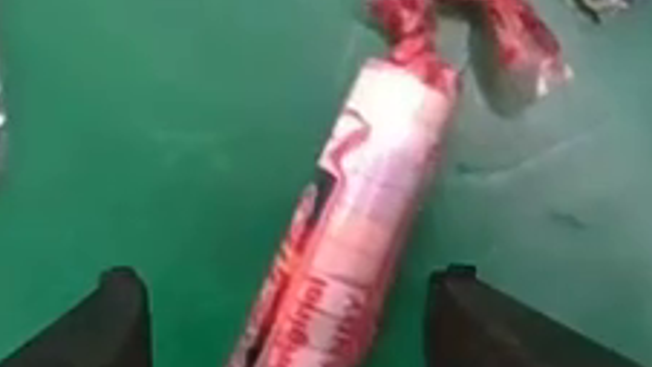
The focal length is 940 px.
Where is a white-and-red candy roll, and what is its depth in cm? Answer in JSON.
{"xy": [318, 307], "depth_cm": 10.4}
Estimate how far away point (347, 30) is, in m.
0.117
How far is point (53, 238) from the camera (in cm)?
12.1
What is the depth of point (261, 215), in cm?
11.7
